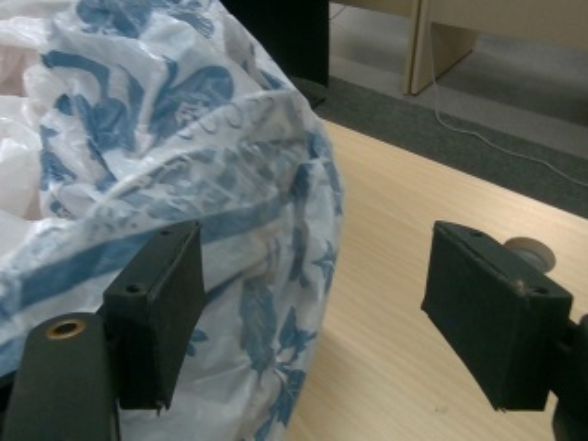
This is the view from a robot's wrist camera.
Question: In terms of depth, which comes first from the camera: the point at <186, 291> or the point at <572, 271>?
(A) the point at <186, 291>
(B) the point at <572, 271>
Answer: (A)

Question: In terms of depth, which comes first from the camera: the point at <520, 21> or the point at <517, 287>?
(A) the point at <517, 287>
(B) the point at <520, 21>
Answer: (A)

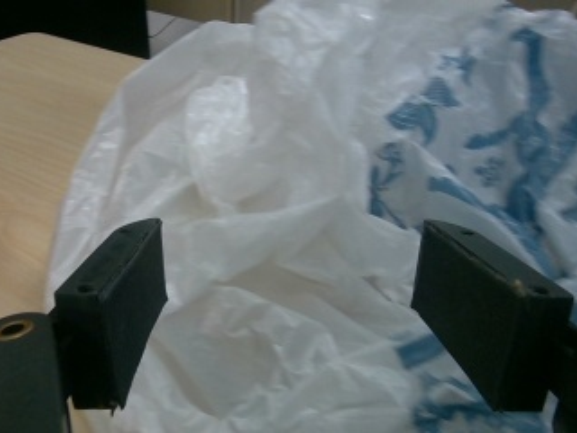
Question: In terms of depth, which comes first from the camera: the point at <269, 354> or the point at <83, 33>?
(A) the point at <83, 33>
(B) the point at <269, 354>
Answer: (B)

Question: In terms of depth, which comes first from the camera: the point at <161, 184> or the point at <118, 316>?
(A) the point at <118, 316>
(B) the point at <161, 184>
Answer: (A)

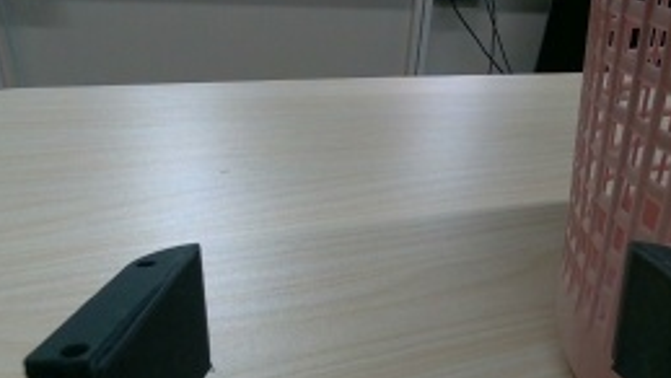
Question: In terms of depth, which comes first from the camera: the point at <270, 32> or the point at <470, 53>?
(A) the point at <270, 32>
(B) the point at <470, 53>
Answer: (A)

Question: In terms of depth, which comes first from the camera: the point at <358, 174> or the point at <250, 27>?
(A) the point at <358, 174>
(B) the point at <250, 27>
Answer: (A)

